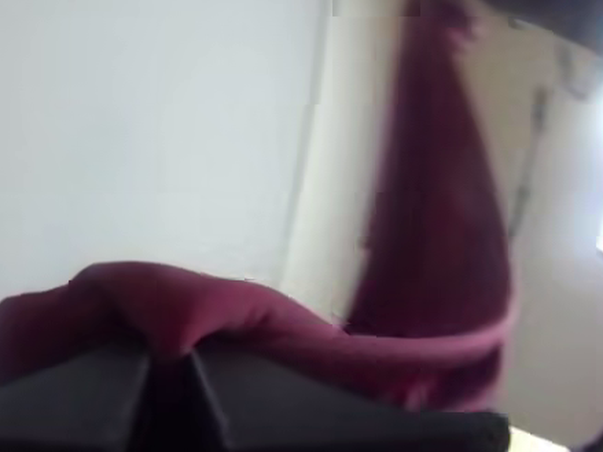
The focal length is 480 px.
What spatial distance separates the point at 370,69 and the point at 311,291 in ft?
2.375

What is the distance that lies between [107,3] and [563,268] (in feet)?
5.075

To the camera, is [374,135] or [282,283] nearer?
[282,283]

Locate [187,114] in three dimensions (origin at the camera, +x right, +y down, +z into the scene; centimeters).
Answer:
(-19.9, -20.0, 81.5)

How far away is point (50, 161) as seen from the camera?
595mm

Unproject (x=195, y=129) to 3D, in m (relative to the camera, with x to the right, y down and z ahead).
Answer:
(-0.191, -0.178, 0.846)

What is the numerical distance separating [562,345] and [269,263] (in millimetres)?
1154

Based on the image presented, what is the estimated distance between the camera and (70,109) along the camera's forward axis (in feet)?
1.970

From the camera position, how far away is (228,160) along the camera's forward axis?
0.954 metres

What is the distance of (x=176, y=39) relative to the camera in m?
0.737

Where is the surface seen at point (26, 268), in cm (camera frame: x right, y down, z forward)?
(-39.7, 6.5, 60.7)

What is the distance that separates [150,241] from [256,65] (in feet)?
1.395

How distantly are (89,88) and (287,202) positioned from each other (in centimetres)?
67.0

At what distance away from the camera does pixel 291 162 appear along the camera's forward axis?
1177 mm

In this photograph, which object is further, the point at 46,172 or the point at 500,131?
the point at 500,131

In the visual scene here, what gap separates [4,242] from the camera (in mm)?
563

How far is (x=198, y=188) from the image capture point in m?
0.900

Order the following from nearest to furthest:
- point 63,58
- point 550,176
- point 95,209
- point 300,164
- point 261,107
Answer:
point 63,58 < point 95,209 < point 261,107 < point 300,164 < point 550,176

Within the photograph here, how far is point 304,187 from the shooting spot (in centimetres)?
126.7

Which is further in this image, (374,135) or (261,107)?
(374,135)

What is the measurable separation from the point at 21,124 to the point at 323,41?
0.818 meters

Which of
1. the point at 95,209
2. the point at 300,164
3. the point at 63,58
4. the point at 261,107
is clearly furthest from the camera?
the point at 300,164

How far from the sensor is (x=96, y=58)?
61.4 centimetres
